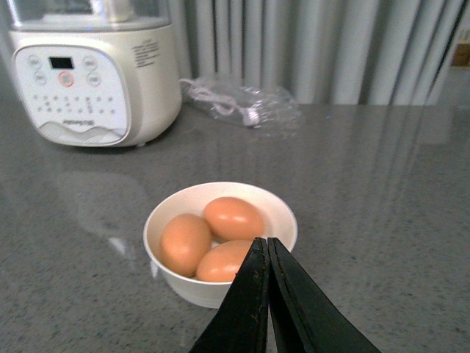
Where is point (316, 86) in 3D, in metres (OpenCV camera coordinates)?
(0.176, -0.205, 0.637)

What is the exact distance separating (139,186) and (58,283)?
0.144 m

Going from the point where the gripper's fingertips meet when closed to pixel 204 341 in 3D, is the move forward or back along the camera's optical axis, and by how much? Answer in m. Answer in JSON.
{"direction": "back", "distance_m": 0.042}

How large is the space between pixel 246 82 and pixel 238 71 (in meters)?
0.030

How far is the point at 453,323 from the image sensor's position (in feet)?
0.672

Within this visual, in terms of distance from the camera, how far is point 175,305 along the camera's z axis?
21.7 cm

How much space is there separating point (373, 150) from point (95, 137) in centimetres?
40.3

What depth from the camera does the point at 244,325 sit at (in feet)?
0.203

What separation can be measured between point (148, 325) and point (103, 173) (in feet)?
0.789

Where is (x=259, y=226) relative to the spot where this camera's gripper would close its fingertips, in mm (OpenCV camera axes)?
(12, 16, 148)

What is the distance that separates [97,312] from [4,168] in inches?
12.09

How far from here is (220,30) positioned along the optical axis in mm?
566

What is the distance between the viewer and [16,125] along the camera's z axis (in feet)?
1.758

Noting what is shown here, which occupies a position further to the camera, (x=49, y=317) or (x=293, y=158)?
(x=293, y=158)

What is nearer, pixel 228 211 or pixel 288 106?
pixel 228 211

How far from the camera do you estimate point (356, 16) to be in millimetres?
561

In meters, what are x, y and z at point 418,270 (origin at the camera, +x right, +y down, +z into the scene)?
(0.154, 0.076, 0.244)

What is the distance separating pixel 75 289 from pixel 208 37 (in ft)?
1.675

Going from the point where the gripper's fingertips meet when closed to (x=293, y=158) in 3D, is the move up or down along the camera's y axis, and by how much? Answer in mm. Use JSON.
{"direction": "up", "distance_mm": 54}

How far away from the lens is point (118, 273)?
0.796ft

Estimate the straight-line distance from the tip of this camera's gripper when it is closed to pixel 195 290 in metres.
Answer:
0.106

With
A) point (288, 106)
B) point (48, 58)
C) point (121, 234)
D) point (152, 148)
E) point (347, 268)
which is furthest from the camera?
point (288, 106)

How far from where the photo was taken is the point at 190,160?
1.359ft

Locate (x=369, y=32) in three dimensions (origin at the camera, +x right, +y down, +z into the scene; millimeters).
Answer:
(260, -289, 565)

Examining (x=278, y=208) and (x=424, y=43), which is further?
(x=424, y=43)

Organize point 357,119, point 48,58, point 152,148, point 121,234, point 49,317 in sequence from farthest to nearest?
point 357,119, point 152,148, point 48,58, point 121,234, point 49,317

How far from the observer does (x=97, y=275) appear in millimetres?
241
